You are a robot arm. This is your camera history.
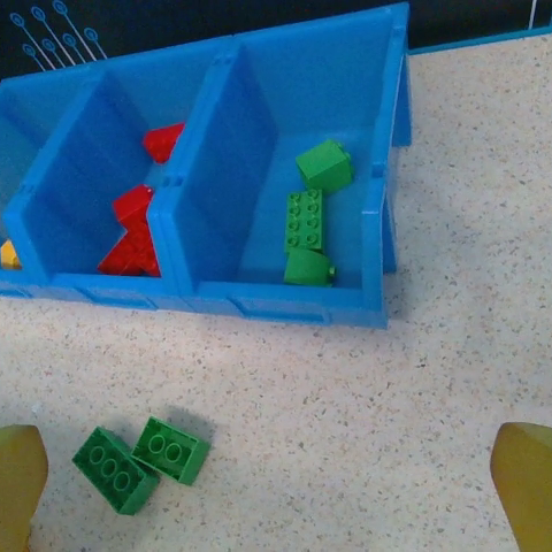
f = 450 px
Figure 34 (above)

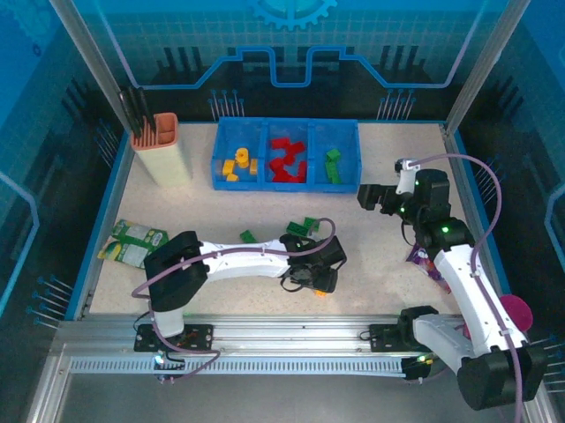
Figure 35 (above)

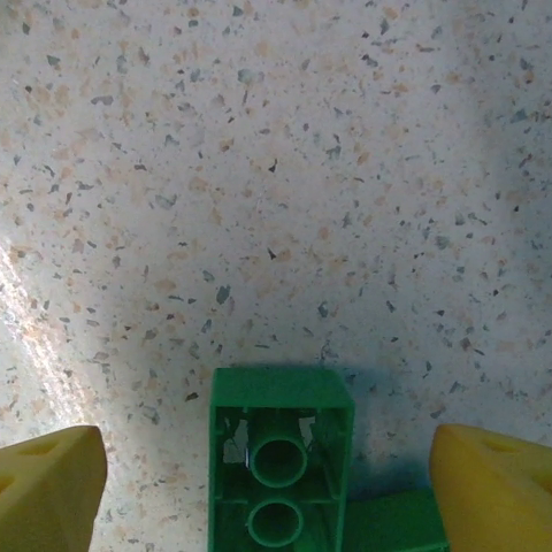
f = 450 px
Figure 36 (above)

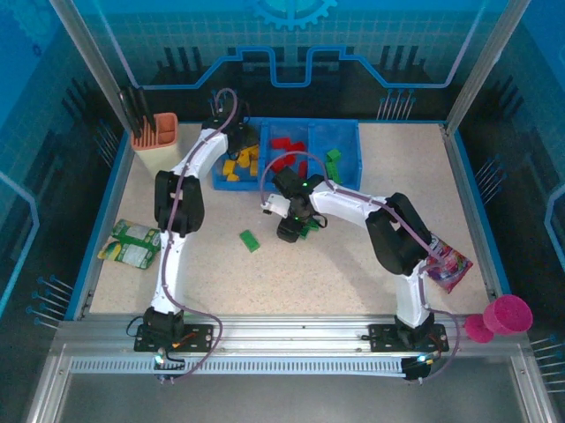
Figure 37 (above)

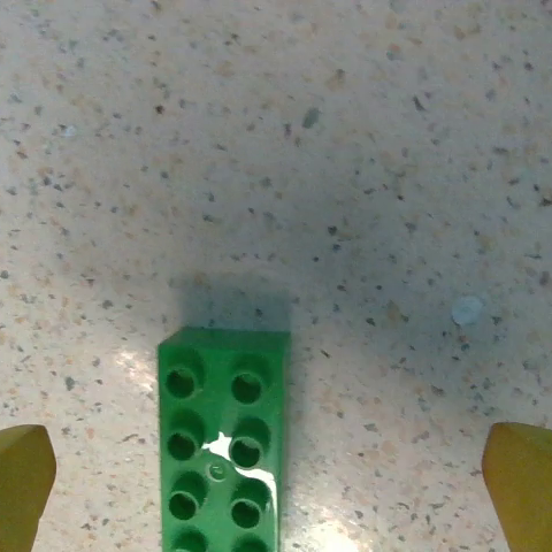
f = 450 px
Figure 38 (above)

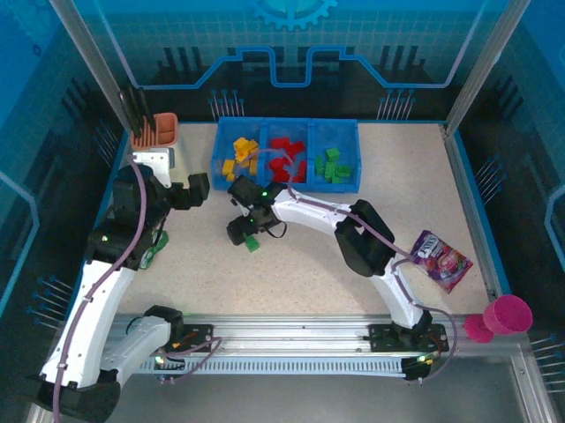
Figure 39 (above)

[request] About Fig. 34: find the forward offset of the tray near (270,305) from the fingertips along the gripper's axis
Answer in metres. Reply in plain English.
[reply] The approach-axis offset between the TCP and the tray near (270,305) is 0.219m.
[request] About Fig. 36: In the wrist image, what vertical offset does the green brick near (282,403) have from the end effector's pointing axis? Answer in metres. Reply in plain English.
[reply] In the gripper's frame, the green brick near (282,403)'s up/down displacement from the approach line is 0.005m up.
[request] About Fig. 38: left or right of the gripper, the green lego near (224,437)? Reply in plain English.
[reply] Relative to the gripper, the green lego near (224,437) is on the left.
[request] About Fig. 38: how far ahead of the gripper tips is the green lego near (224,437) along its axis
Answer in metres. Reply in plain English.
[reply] The approach depth from the fingertips to the green lego near (224,437) is about 0.013m.
